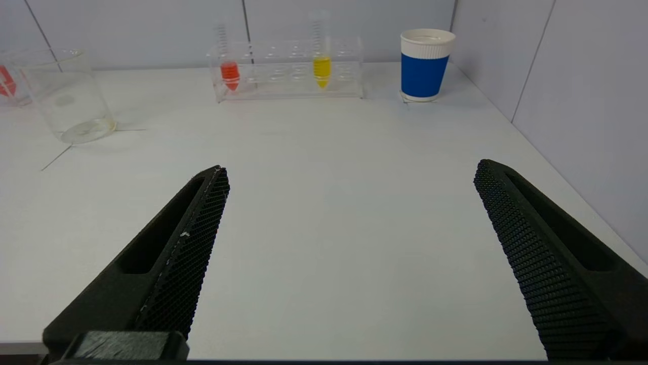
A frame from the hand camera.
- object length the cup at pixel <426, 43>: 110mm
